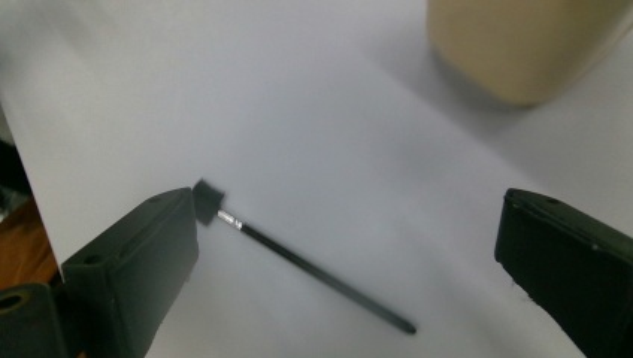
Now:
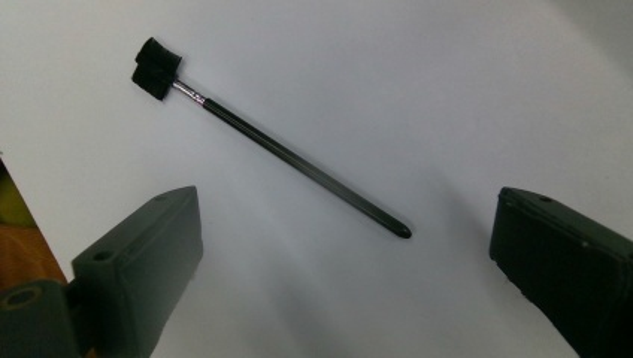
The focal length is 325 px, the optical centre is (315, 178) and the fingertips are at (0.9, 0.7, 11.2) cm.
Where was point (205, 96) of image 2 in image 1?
[242, 220]
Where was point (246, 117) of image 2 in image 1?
[275, 237]
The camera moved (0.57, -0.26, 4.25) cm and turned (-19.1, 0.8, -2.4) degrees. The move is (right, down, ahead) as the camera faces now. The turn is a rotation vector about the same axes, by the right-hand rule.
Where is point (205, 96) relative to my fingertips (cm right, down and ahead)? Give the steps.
Match in image 1: (242, 220)
Lens distortion: small
Corrected for the turn = (242, 220) rotated by (19.1, -0.8, 2.4) degrees = (237, 107)
Parallax in x = 237 − 205 = 32 px
Pixels from centre = 237 − 315 = -78 px
Depth = (focal length × move right − pixels from centre × move ahead) ÷ parallax = (325 × 0.57 − (-78) × 4.25) ÷ 32 = (185.25 − (-331.5)) ÷ 32 = 516.75 ÷ 32 = 16.1 cm
Right of the camera = (x − centre x) × depth ÷ focal length = (205 − 315) × 16.1 ÷ 325 = -5.4 cm
Down from the camera = (y − centre y) × depth ÷ focal length = (96 − 178) × 16.1 ÷ 325 = -4.1 cm
From the fingertips = (right, down, depth) − fingertips = (-5.4, -4.1, 16.1) − (0.9, 0.7, 11.2) = (-6.3, -4.8, 4.9) cm
If I closed now, would that point be between the fingertips? no
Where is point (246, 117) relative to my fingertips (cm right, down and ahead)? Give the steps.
Match in image 1: (275, 237)
Lens distortion: small
Corrected for the turn = (275, 237) rotated by (19.1, -0.8, 2.4) degrees = (270, 126)
Parallax in x = 270 − 246 = 24 px
Pixels from centre = 270 − 315 = -45 px
Depth = (focal length × move right − pixels from centre × move ahead) ÷ parallax = (325 × 0.57 − (-45) × 4.25) ÷ 24 = (185.25 − (-191.25)) ÷ 24 = 376.5 ÷ 24 = 15.7 cm
Right of the camera = (x − centre x) × depth ÷ focal length = (246 − 315) × 15.7 ÷ 325 = -3.3 cm
Down from the camera = (y − centre y) × depth ÷ focal length = (117 − 178) × 15.7 ÷ 325 = -2.9 cm
From the fingertips = (right, down, depth) − fingertips = (-3.3, -2.9, 15.7) − (0.9, 0.7, 11.2) = (-4.2, -3.6, 4.5) cm
If I closed now, would that point be between the fingertips? no
